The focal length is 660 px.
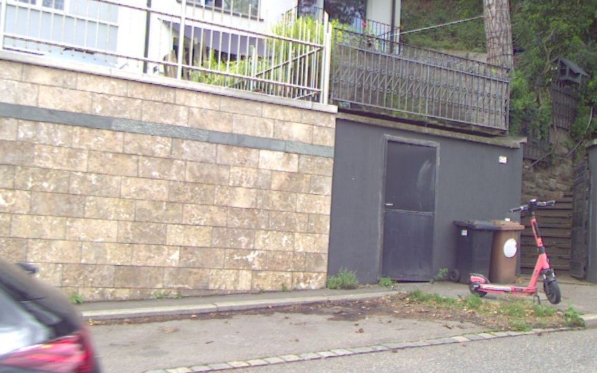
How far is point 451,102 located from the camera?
1068cm

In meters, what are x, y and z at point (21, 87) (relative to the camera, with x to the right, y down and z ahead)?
(-3.07, -1.06, 7.09)

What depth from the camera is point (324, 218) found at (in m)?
9.14

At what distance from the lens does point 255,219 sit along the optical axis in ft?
28.1

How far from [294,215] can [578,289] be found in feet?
13.2

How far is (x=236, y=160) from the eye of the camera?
332 inches

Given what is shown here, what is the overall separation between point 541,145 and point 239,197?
8685 millimetres

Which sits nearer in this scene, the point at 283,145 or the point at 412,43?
the point at 283,145

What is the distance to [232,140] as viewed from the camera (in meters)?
8.41

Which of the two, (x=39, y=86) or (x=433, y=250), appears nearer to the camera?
(x=39, y=86)

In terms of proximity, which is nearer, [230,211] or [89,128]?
[89,128]

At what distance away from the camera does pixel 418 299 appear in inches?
333

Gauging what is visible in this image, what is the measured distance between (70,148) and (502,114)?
920cm

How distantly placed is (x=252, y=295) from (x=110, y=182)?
222 centimetres

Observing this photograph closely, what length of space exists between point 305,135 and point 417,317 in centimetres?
285

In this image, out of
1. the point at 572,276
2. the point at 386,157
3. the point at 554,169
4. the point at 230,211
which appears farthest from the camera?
the point at 554,169

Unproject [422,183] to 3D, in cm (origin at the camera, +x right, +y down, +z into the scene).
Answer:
(185, -5, 1013)

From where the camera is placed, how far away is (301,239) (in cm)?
896

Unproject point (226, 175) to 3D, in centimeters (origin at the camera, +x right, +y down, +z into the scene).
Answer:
(-92, -14, 840)

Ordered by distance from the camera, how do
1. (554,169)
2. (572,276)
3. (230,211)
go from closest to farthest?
(230,211) → (572,276) → (554,169)

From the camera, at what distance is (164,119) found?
313 inches

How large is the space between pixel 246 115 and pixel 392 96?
2637mm

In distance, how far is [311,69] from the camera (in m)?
10.3
